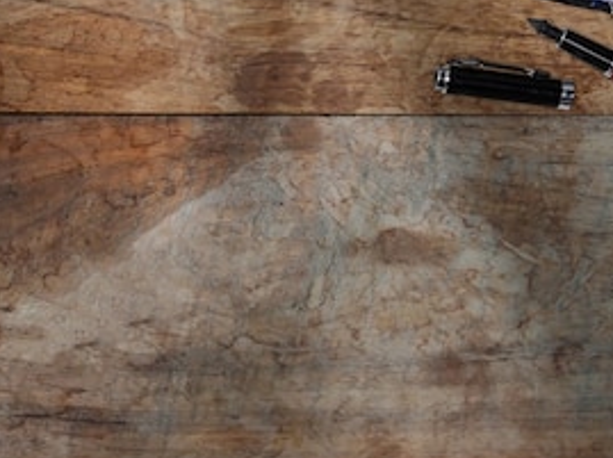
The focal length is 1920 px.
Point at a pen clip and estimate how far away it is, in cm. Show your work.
Pixel: (500, 67)
Edges: (447, 62), (552, 76)
Span in pixels = sqrt((552 - 447)**2 + (76 - 62)**2) = 106 px
Actual span ~ 4.6 cm
Depth = focal length * actual span / span in pixels = 1920 * 4.6 / 106 = 83.3 cm
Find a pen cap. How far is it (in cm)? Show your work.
Pixel: (504, 85)
Edges: (436, 74), (575, 94)
Span in pixels = sqrt((575 - 436)**2 + (94 - 74)**2) = 140 px
Actual span ~ 6.0 cm
Depth = focal length * actual span / span in pixels = 1920 * 6.0 / 140 = 82.3 cm
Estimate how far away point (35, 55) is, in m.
0.837
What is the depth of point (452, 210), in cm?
83.1
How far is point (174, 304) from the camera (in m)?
0.834
